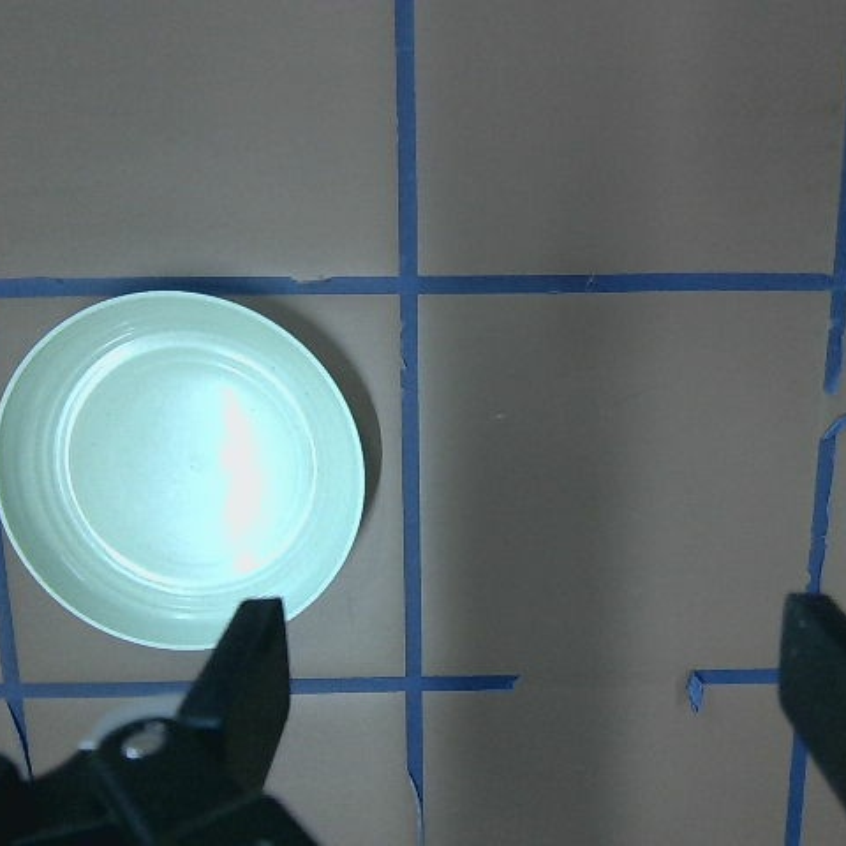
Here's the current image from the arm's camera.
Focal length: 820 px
Would the hand remain short of the plate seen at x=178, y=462 following a 56 cm forward move along its axis? Return a boolean.
False
How big is the sideways gap from the hand to the plate, and which way? No need to be exact.
Left: 18 cm.
